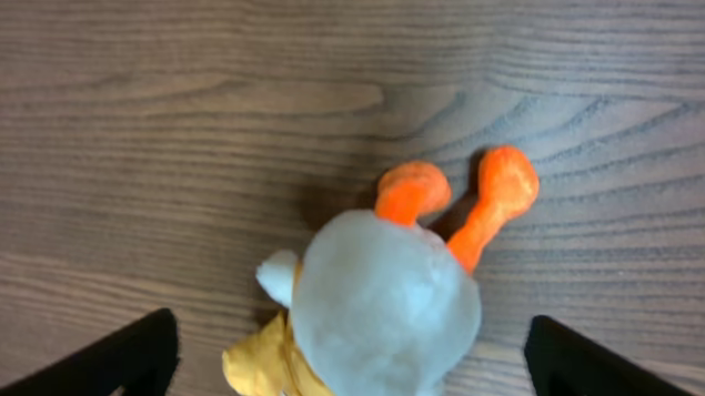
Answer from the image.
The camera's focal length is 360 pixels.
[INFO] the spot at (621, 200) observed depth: 16.5 centimetres
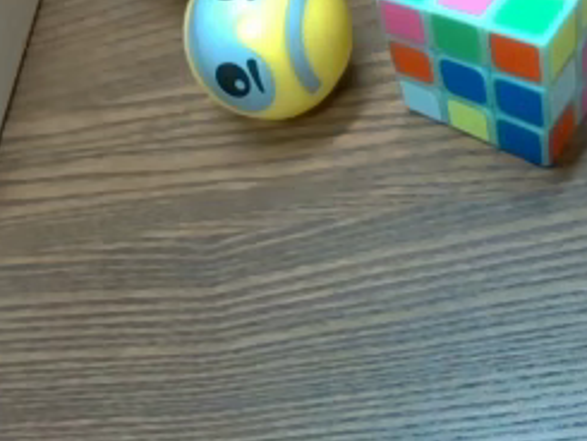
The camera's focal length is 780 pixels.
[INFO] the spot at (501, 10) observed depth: 20.4 centimetres
